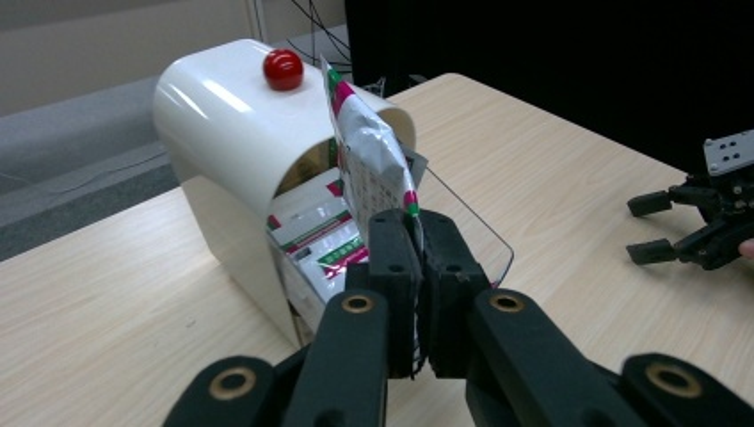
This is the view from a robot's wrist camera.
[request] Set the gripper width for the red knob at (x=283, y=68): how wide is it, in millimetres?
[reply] Probably around 24 millimetres.
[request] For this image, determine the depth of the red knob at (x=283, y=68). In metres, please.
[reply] 0.240 metres from the camera.
